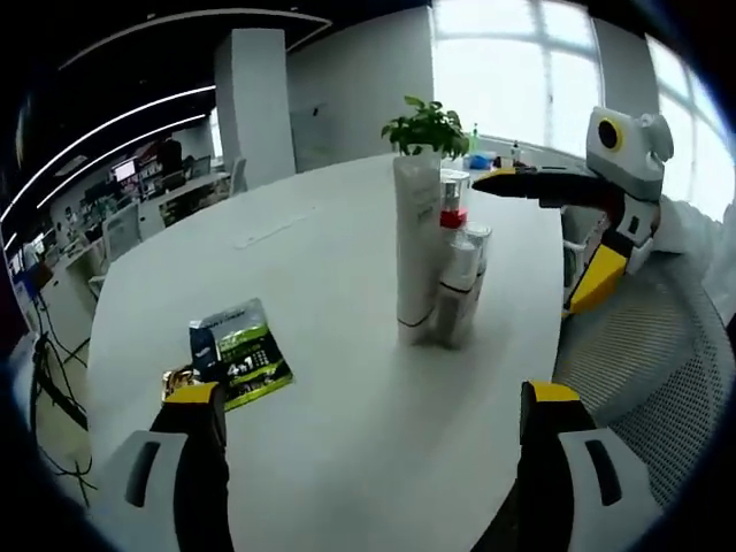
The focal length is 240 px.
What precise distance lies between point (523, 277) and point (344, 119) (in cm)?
322.9

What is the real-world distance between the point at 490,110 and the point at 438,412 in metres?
2.622

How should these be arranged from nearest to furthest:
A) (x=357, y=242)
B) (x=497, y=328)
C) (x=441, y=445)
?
(x=441, y=445)
(x=497, y=328)
(x=357, y=242)

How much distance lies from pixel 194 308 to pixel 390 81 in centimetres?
296.2

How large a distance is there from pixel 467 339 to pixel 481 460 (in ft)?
0.450

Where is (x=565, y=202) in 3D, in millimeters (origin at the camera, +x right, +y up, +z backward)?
(187, 71, -175)

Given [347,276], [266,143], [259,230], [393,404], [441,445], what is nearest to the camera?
[441,445]

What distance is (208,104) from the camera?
3.366m

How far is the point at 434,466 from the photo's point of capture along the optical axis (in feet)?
0.479

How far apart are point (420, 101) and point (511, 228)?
0.822 metres

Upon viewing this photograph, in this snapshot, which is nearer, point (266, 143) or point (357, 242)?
point (357, 242)

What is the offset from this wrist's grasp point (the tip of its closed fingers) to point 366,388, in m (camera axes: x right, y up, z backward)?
(-0.004, -0.056, -0.090)

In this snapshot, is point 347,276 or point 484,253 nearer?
point 484,253

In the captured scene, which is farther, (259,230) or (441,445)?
(259,230)

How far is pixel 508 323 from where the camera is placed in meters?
0.265

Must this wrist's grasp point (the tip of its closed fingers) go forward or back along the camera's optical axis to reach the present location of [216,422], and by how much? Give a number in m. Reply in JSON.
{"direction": "back", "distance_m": 0.054}

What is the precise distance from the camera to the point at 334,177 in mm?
976

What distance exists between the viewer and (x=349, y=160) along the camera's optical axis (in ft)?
9.945

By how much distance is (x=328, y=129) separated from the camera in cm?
294.3

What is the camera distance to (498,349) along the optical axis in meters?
0.236

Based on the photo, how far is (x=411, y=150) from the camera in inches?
37.03

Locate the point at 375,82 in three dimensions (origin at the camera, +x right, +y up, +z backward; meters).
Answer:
(0.023, 2.306, -2.231)

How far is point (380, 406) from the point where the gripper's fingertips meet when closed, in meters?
0.100

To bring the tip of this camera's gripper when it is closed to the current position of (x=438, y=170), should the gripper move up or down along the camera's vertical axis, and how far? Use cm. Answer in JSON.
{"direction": "up", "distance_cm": 13.4}

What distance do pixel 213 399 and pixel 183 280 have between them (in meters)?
0.447

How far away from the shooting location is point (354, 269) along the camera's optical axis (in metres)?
0.381

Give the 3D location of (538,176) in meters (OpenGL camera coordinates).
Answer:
(0.155, 0.093, -0.176)
